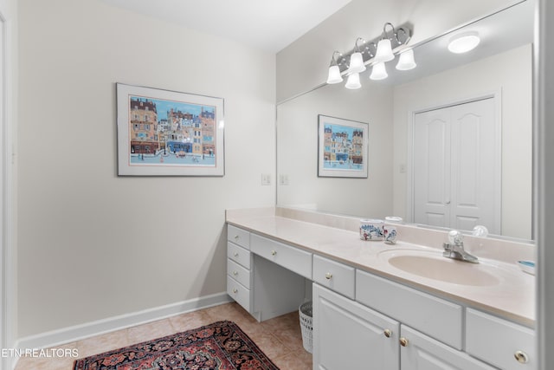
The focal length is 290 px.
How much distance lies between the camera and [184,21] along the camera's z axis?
7.54 ft

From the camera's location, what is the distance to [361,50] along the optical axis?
77.2 inches

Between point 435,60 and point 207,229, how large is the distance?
2043 millimetres

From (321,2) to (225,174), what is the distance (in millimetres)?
1528

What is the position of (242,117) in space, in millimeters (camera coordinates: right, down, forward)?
(-315, -623, 2674)

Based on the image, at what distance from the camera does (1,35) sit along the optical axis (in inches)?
62.9

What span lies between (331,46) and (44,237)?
8.00ft

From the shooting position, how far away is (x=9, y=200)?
5.50 ft

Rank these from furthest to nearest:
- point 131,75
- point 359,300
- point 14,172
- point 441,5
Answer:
point 131,75 → point 14,172 → point 441,5 → point 359,300

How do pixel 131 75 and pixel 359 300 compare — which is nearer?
pixel 359 300

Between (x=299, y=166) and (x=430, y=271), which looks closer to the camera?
(x=430, y=271)

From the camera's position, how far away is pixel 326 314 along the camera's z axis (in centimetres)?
145

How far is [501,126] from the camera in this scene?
1.32m

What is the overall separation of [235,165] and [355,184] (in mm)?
1093

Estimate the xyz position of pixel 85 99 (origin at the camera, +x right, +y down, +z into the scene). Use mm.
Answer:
(-1334, -596, 2018)

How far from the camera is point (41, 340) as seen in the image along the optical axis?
1.91m

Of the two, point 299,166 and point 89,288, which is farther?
point 299,166

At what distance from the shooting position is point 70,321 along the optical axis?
6.59 ft

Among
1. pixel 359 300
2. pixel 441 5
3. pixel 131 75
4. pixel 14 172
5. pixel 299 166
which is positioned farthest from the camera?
pixel 299 166

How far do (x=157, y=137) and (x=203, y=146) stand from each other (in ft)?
1.21

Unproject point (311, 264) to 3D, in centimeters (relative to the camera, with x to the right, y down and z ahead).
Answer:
(19, 43, 158)

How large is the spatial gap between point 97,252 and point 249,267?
1.10 meters

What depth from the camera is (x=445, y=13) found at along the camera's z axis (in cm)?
150
